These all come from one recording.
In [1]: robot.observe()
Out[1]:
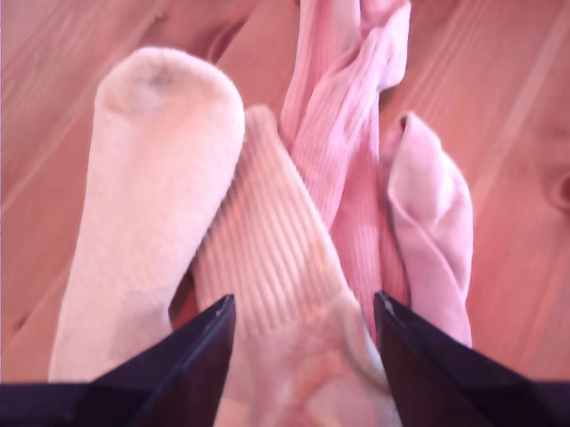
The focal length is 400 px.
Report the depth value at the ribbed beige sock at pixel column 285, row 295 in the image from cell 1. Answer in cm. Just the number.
13.7
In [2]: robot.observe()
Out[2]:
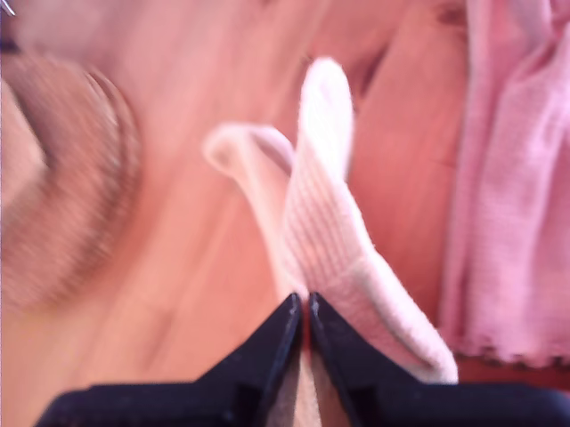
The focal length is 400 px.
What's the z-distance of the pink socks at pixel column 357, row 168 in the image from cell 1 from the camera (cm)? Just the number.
16.5
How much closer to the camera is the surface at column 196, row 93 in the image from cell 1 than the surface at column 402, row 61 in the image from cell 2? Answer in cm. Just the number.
6.9
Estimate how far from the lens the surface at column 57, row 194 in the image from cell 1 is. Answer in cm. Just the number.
18.9
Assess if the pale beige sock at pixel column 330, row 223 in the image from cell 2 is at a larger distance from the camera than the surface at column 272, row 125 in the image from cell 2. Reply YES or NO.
NO
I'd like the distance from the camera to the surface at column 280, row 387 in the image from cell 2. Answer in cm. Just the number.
9.2
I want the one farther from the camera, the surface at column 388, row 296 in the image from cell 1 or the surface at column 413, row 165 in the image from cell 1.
surface at column 413, row 165 in the image from cell 1
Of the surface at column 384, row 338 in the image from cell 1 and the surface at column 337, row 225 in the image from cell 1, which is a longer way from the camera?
surface at column 337, row 225 in the image from cell 1
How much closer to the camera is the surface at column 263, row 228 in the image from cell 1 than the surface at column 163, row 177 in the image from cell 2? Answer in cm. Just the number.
12.1
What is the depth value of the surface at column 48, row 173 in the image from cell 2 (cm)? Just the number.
25.7
